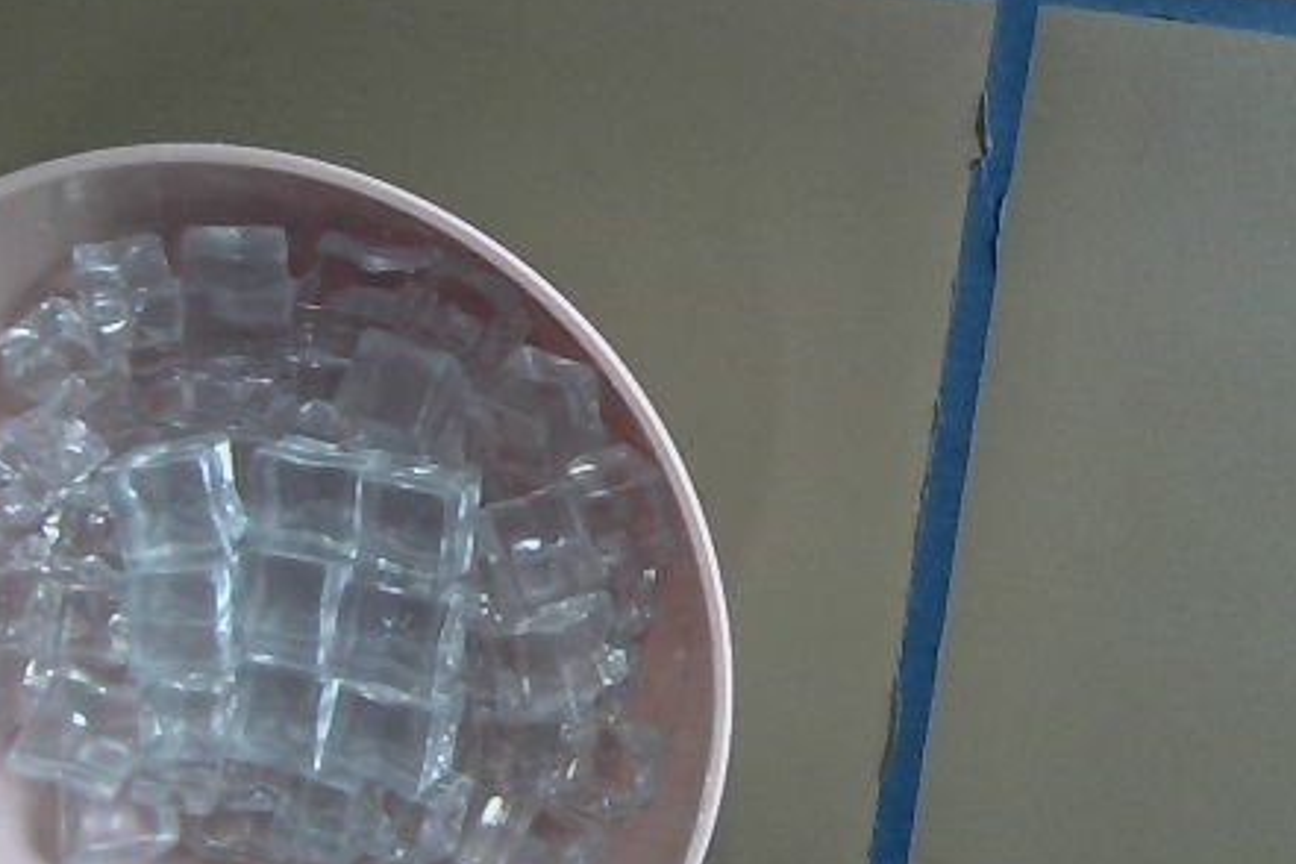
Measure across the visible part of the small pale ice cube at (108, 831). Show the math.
True span ~ 2.7 cm
Endpoints: (57, 831), (177, 831)
Span in the image = 177 - 57 = 120 px
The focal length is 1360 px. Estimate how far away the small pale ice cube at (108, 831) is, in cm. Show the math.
Distance from the camera = focal length * true span / span in the image = 1360 * 2.7 / 120 = 30.6 cm
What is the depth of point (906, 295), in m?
0.34
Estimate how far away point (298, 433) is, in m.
0.30
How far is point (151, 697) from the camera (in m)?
0.31
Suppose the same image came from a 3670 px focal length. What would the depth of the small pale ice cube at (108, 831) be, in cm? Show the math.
Distance from the camera = focal length * true span / span in the image = 3670 * 2.7 / 120 = 82.6 cm
